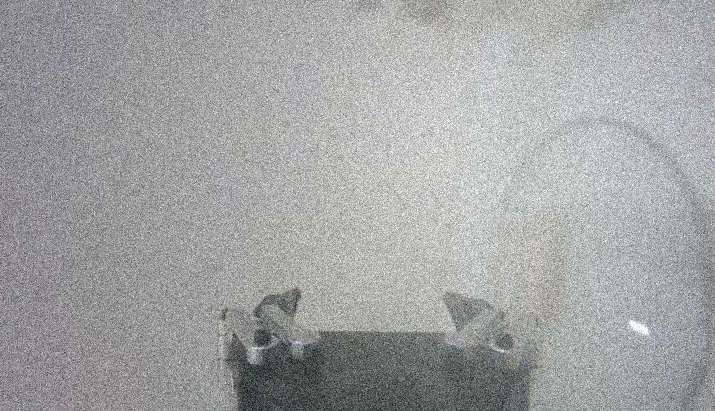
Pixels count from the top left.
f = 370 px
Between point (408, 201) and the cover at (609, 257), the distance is 39 centimeters.
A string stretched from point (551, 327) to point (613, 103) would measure 22 centimeters.
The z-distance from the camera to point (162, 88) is 65 centimeters.
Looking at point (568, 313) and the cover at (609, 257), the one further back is point (568, 313).
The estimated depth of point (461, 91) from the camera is 64 centimeters.
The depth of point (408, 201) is 67 centimeters.
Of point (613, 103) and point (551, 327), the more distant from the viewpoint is point (551, 327).
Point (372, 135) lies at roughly 66 centimeters from the camera.
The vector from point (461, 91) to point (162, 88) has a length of 53 centimeters.
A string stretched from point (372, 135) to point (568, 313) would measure 42 centimeters.
